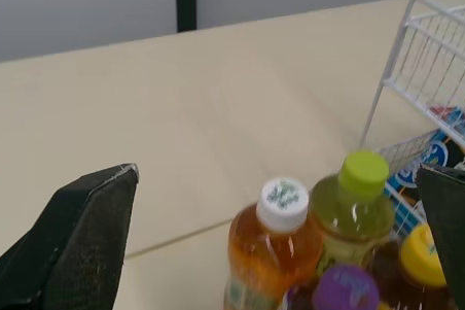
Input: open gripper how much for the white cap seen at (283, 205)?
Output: 2.9 cm
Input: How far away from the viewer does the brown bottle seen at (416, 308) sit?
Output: 21.7 cm
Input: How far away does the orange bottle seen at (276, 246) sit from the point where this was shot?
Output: 24.2 cm
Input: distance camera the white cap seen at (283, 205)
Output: 23.0 cm
